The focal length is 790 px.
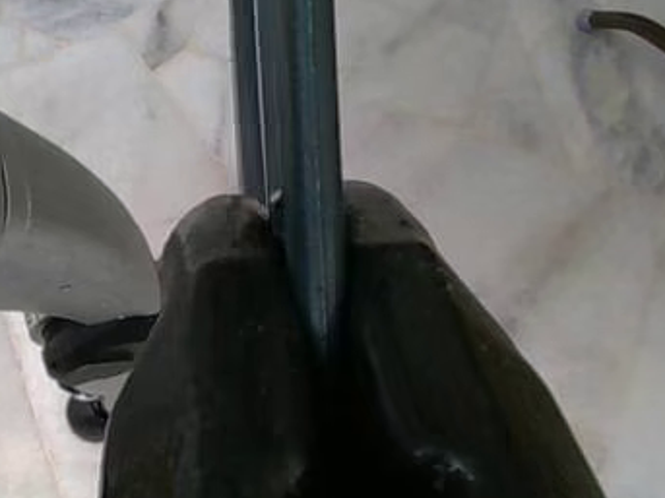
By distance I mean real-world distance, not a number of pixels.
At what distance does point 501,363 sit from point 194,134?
3.096ft

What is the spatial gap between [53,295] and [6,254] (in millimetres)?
53

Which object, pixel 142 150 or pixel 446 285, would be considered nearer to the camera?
pixel 446 285

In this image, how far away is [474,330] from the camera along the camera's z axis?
0.219ft

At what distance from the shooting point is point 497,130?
97.4 centimetres

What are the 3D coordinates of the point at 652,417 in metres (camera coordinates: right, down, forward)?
(0.321, 0.172, 0.841)

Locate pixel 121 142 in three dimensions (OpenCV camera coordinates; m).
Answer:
(-0.269, -0.135, 0.975)

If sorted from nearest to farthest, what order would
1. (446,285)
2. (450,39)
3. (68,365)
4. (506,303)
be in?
(446,285)
(68,365)
(506,303)
(450,39)

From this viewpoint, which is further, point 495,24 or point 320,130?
point 495,24

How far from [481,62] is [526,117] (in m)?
0.094

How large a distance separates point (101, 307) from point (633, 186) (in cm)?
71.6

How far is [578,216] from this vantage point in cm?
92.9

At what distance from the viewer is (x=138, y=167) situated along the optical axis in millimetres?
959

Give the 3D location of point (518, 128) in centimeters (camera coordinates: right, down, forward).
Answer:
(21.7, -14.2, 97.4)

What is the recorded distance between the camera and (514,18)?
1.043m

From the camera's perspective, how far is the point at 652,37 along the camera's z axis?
3.021 feet

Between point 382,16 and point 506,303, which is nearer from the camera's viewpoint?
point 506,303

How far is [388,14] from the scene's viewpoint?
3.471ft

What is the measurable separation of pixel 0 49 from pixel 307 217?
1.109 m

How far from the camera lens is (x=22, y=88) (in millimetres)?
1014

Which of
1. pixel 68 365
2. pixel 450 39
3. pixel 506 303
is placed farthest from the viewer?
pixel 450 39

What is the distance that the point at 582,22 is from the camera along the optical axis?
1036 mm

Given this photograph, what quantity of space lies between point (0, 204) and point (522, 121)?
0.780m
